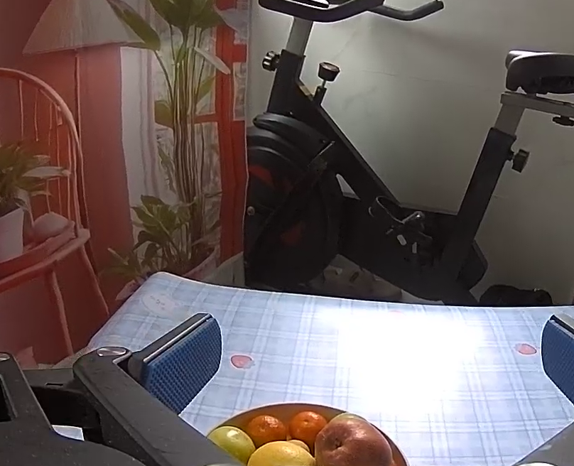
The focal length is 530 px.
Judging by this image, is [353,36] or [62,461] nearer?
[62,461]

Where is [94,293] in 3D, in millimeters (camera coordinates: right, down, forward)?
(-365, 115, 960)

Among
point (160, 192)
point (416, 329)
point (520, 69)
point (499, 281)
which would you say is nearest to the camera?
point (416, 329)

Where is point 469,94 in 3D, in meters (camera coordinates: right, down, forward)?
(0.454, -0.350, 1.257)

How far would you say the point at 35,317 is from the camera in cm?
86.9

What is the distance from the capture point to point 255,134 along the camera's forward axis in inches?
50.81

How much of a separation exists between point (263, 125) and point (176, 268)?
40.6 centimetres

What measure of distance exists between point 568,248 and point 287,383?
97.0 cm

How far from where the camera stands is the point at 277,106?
1252mm

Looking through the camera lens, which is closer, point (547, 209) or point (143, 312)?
point (143, 312)

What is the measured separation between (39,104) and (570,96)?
1.04 metres

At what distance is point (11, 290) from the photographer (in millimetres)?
822

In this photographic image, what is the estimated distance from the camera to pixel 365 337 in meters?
0.59

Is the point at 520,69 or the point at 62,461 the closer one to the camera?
the point at 62,461

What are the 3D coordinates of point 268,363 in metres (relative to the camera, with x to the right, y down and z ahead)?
(-0.022, 0.135, 0.548)

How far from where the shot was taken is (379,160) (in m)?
1.43

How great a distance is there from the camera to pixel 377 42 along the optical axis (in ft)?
4.40

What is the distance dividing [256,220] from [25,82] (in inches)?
28.63

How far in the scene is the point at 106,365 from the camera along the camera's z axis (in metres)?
0.10

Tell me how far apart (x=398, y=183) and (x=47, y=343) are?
0.97 m

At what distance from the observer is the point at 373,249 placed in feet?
4.10

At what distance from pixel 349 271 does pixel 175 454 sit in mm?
1349

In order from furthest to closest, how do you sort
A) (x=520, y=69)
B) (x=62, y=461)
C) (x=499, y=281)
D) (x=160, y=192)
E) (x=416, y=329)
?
(x=499, y=281) → (x=160, y=192) → (x=520, y=69) → (x=416, y=329) → (x=62, y=461)
